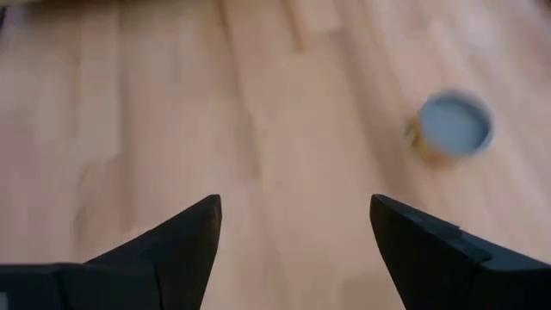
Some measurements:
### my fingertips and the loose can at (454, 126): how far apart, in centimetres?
22.0 cm

